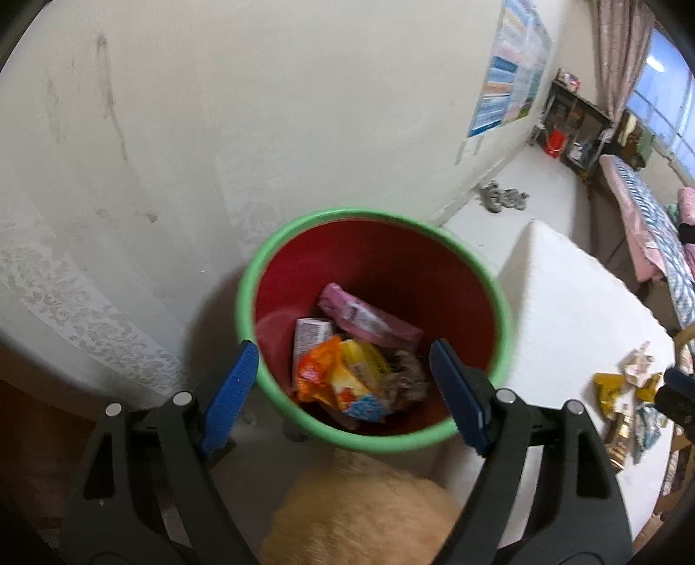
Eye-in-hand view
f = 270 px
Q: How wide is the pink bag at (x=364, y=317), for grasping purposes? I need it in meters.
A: ~0.049 meters
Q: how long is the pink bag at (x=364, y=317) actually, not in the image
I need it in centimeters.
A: ~15.4 centimeters
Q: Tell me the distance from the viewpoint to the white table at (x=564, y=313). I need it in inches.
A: ~10.3 inches
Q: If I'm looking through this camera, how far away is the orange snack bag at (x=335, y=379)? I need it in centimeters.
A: ~30.4 centimeters
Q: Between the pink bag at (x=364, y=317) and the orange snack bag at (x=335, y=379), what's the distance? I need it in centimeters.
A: ~9.5 centimeters
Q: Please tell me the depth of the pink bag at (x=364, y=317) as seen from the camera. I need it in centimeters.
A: ~35.9 centimeters
